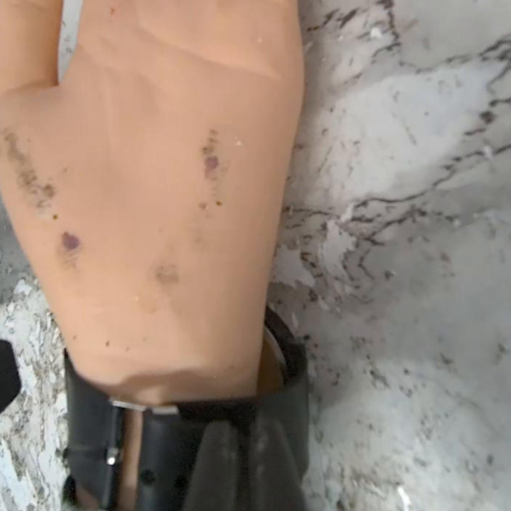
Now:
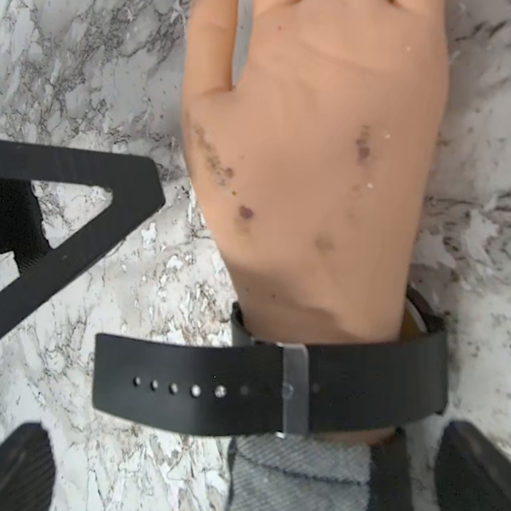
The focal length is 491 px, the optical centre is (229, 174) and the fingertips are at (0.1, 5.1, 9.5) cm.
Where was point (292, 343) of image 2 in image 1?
[130, 401]
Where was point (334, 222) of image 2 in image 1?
[179, 248]
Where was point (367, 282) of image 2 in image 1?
[218, 318]
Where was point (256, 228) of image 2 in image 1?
[84, 260]
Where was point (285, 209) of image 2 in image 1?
[120, 234]
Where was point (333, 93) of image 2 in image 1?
[176, 92]
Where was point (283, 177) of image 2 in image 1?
[117, 194]
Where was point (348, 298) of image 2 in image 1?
[196, 339]
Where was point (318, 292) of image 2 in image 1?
[161, 334]
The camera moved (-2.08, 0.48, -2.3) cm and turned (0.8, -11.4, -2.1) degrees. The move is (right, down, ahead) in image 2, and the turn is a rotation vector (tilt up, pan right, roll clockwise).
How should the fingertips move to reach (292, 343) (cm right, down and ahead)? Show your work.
Same point in image 1: (130, 401)
Lens distortion: small
Corrected for the turn = (130, 401) rotated by (-0.8, 11.4, 2.1) degrees = (220, 402)
Shift in x = 220 − 292 = -72 px
Pixels from centre = 220 − 229 = -9 px
Depth = (focal length × move right − pixels from centre × move ahead) / shift = (491 × (-2.08) − (-9) × (-2.3)) / (-72) = (-1021.28 − 20.7) / (-72) = -1041.98 / (-72) = 14.5 cm
Right of the camera ≈ 1.8 cm
Down from the camera ≈ 4.6 cm
From the fingertips = (right, down, depth) − fingertips = (1.8, 4.6, 14.5) − (0.1, 5.1, 9.5) = (1.7, -0.5, 5.0) cm
Would closing now pinch that exact spot? no
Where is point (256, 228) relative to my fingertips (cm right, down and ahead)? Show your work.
Same point in image 1: (84, 260)
Lens distortion: small
Corrected for the turn = (84, 260) rotated by (-0.8, 11.4, 2.1) degrees = (182, 260)
Shift in x = 182 − 256 = -74 px
Pixels from centre = 182 − 229 = -47 px
Depth = (focal length × move right − pixels from centre × move ahead) / shift = (491 × (-2.08) − (-47) × (-2.3)) / (-74) = (-1021.28 − 108.1) / (-74) = -1129.38 / (-74) = 15.3 cm
Right of the camera = (x − centre x) × depth / focal length = (256 − 229) × 15.3 / 491 = 0.8 cm
Down from the camera = (y − centre y) × depth / focal length = (228 − 174) × 15.3 / 491 = 1.7 cm
From the fingertips = (right, down, depth) − fingertips = (0.8, 1.7, 15.3) − (0.1, 5.1, 9.5) = (0.7, -3.4, 5.8) cm
Would closing now pinch that exact spot? no
